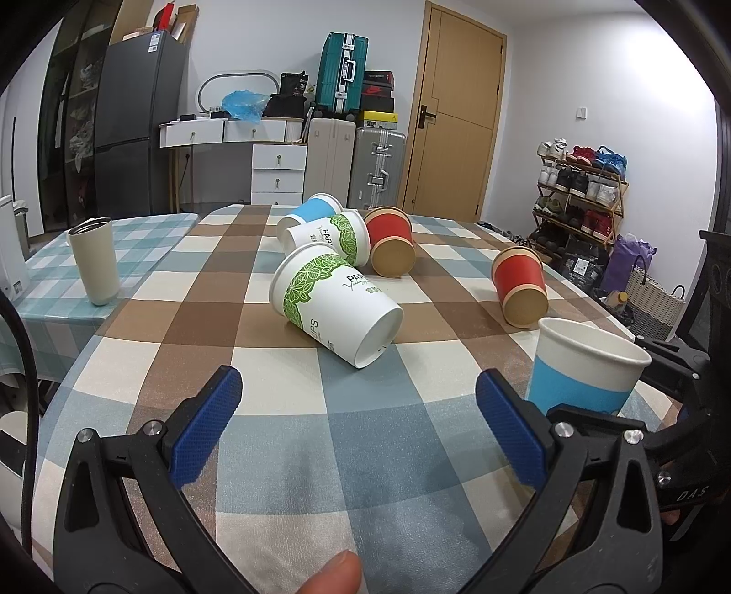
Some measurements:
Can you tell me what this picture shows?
It shows several paper cups on a table with a checked cloth, seen past black gripper jaws with blue pads in a furnished room.

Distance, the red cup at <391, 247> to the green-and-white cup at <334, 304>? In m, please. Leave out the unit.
0.18

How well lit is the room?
Bright and evenly lit.

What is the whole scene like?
A table with a brown, white and blue-grey checked covering fills much of the view, with paper cups scattered over it and black gripper parts in the foreground. Behind it are a white desk with drawers, suitcases, a wooden door and a rack full of shoes. A second checked table with a beige tumbler stands on the left.

